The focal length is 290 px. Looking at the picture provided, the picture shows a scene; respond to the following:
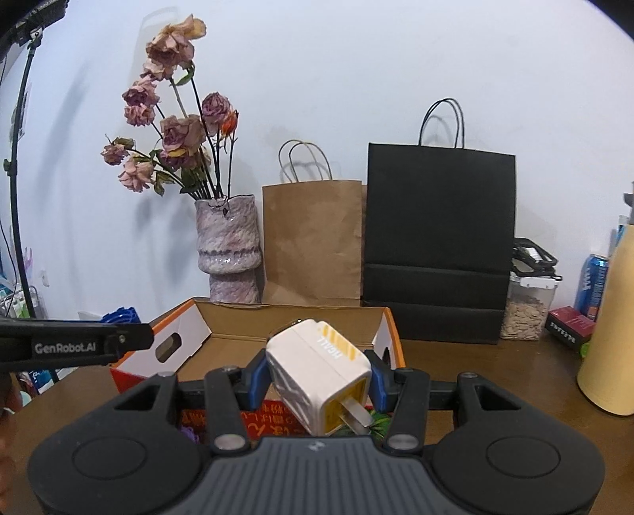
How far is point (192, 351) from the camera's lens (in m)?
0.43

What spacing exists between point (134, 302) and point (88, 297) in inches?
13.33

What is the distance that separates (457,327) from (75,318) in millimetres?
1475

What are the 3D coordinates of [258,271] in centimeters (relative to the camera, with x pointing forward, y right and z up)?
(63.3, -12.9, 3.2)

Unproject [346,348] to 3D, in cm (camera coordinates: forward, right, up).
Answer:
(12.0, 1.2, -2.6)

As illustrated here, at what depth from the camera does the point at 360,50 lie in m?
0.46

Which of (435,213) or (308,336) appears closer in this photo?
(308,336)

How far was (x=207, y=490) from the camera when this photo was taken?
0.130 feet

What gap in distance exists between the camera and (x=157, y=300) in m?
0.80

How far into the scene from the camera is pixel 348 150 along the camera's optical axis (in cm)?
53.8

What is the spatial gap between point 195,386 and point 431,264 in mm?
431

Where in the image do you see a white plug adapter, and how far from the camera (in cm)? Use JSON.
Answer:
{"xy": [317, 372], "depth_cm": 11.1}

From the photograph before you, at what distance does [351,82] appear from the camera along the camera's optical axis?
48.8 cm

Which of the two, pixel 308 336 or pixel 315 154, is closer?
pixel 308 336

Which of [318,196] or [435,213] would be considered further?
[318,196]

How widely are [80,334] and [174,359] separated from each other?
0.31m

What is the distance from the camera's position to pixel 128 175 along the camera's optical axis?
43.1 cm

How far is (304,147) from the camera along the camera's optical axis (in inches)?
21.93
